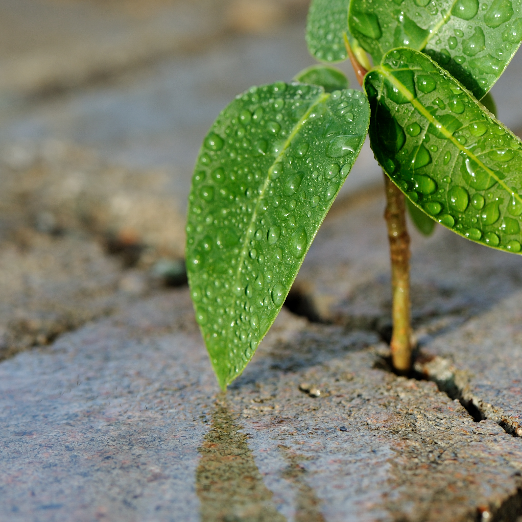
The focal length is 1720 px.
- What's the range from the camera to the spot at <10, 428> (millimeters)?
- 313 mm
- Quick one: depth of the green leaf at <263, 207> (millimeters)?
- 291 mm
- Tell me the distance from the viewpoint to the plant stem. Give it in millimeters.
- 319 mm
- Let me know the depth of the young sprout. Give it in millimeters.
- 288 mm
